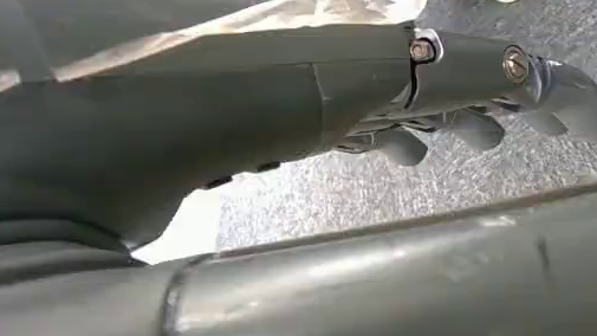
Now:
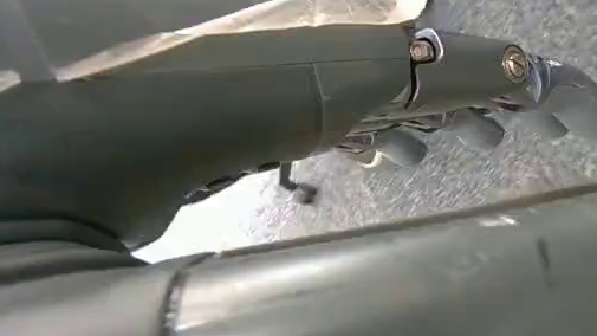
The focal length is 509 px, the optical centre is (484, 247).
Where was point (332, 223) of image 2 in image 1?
hidden
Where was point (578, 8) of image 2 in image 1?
out of view
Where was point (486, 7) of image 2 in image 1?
out of view
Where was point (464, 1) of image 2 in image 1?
out of view
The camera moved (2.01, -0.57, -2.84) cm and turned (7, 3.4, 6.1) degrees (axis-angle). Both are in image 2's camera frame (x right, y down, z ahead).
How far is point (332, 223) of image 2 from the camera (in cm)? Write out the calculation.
Match in image 1: hidden, so can't triangulate
Depth by eye ~ 104.3 cm
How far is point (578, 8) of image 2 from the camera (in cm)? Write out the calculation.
Match in image 1: out of view, so can't triangulate
Depth by eye ~ 79.1 cm
